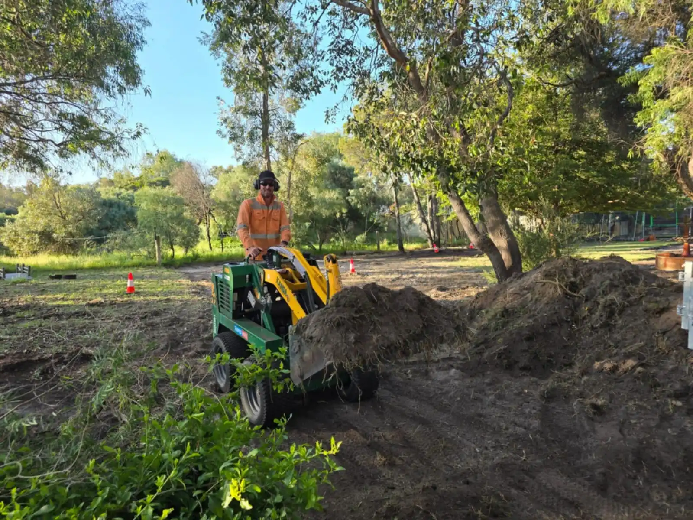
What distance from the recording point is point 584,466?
324 centimetres

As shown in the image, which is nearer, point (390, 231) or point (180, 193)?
point (180, 193)

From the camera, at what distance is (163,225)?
68.7ft

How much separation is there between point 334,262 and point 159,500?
2.52m

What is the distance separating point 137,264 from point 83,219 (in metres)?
7.89

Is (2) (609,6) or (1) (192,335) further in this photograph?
(2) (609,6)

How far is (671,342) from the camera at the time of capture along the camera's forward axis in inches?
189

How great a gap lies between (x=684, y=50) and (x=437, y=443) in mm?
8863

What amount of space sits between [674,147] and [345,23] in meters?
7.89

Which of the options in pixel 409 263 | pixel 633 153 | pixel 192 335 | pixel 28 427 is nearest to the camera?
pixel 28 427

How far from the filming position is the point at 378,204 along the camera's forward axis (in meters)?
30.8

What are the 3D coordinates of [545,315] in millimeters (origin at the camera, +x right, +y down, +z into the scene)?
(2600, 726, 5738)

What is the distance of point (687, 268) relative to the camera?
3.04m

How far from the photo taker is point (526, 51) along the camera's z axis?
25.6ft

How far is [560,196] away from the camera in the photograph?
13.7m

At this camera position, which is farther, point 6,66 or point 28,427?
point 6,66

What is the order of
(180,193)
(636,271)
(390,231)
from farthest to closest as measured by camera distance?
(390,231) → (180,193) → (636,271)

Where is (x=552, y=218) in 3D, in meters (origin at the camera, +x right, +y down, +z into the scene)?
(4.30, -0.87, 9.22)

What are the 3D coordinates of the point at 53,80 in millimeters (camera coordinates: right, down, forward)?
(-6185, -3795, 9305)

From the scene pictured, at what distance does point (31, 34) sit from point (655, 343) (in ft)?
36.5

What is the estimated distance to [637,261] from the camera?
1587 centimetres

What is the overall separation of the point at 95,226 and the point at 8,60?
20035 millimetres

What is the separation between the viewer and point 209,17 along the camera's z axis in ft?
19.0
